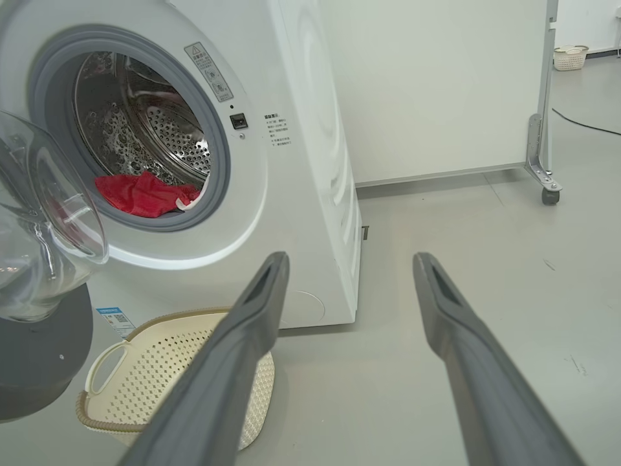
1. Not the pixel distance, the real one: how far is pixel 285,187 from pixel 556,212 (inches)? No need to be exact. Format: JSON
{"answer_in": 30}
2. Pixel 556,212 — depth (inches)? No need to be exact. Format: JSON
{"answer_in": 32}
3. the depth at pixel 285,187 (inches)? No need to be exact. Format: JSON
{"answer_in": 20}
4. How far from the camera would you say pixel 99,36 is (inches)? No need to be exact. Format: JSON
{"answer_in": 18}
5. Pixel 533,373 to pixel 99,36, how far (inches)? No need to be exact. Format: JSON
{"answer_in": 32}
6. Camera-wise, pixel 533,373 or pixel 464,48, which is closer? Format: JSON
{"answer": "pixel 533,373"}
